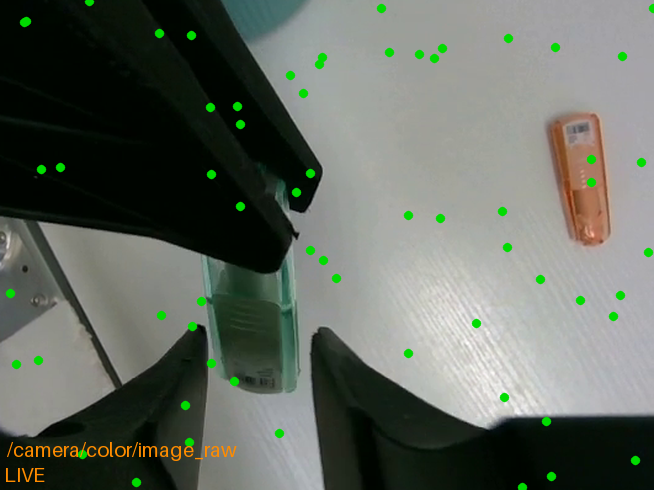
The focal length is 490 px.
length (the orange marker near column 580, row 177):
8.5 centimetres
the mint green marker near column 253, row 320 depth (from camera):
13.6 centimetres
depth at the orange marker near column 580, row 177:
30.6 centimetres
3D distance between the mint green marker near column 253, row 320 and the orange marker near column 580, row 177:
27.5 centimetres
